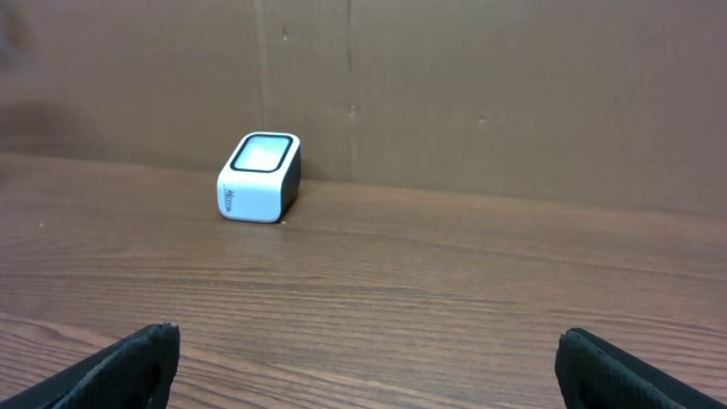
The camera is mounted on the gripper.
3D dist the spot at pixel column 721, row 286 to the spot at pixel column 464, row 30: 41.7cm
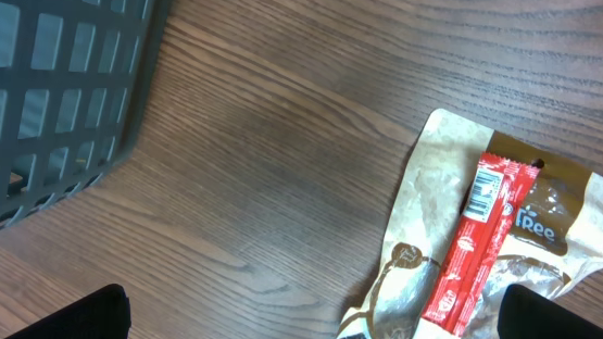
3D dist the spot at pixel column 105, row 258 to the spot at pixel column 218, row 11: 25.2cm
